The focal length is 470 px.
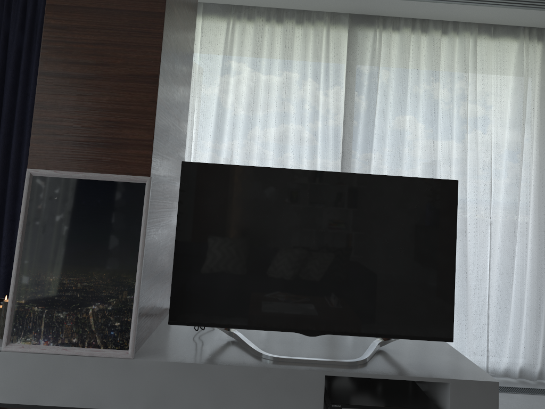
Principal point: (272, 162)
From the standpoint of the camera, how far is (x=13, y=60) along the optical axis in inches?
131

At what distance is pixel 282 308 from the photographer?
2025mm

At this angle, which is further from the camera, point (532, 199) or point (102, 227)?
point (532, 199)

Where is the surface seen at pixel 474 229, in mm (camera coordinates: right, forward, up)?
(1466, 3412, -488)

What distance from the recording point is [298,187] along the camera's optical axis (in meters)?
2.07

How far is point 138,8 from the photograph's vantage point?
197cm

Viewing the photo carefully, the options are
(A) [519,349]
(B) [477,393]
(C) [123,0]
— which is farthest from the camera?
(A) [519,349]

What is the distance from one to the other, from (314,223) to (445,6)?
203cm

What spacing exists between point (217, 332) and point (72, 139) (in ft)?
3.65

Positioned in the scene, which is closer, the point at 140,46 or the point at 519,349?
the point at 140,46

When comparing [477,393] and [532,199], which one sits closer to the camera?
[477,393]

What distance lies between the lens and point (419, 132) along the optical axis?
3497mm

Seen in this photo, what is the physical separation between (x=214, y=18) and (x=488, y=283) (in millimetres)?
2778

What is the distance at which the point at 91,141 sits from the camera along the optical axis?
1.92 meters

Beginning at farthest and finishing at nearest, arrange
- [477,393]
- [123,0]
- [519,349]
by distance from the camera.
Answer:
[519,349] > [123,0] > [477,393]

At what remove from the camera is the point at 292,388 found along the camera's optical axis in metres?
1.80

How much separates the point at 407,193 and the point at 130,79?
129cm

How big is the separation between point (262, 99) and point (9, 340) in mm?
2257

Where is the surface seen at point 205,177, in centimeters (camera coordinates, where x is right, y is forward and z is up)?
(-29, 207, -7)

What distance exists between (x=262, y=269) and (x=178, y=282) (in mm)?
366

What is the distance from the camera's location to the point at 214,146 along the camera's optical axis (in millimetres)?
3392

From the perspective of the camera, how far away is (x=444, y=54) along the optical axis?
3552 mm

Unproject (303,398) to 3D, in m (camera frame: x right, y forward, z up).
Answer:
(0.12, 1.80, -0.90)
